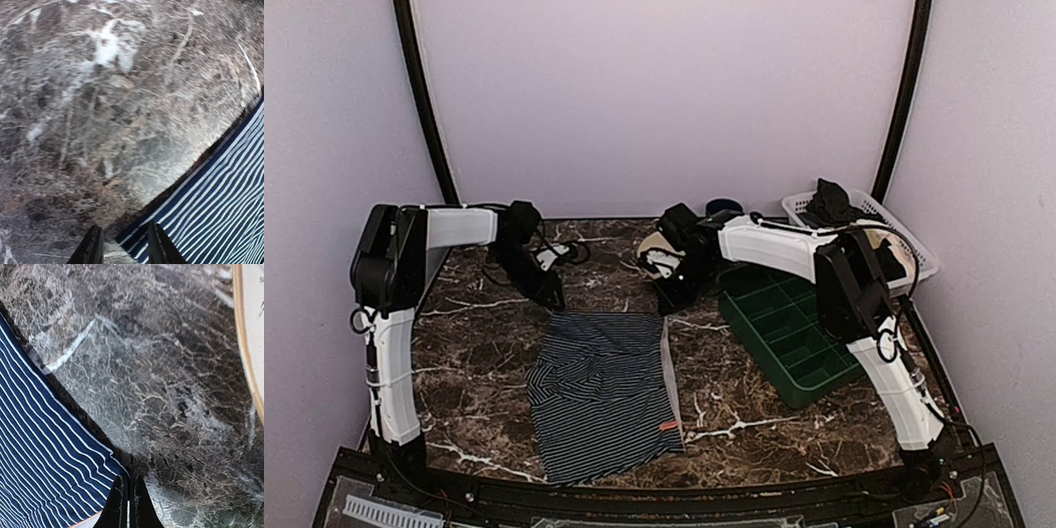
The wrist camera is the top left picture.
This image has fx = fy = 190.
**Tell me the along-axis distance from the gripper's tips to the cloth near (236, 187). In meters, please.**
0.027 m

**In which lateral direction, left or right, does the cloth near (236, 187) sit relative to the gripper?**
right

